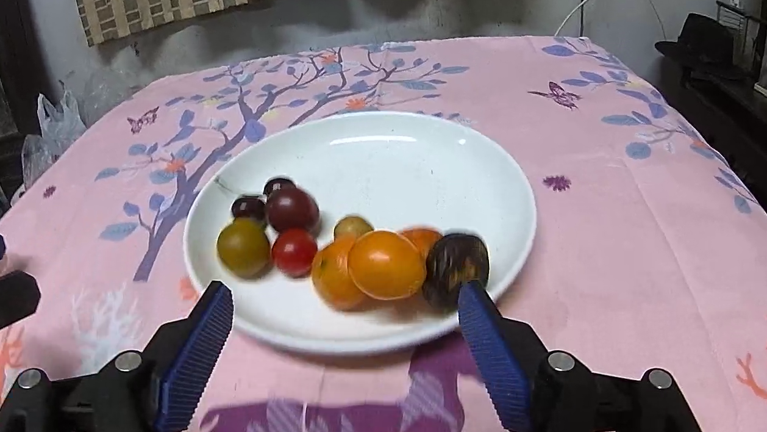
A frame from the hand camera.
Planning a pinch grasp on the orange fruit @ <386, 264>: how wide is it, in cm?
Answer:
3.8 cm
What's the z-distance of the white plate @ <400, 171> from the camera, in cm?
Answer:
33.1 cm
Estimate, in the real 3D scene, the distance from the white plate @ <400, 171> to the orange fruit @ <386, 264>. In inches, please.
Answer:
6.4 in
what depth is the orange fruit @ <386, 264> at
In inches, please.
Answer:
7.1 in
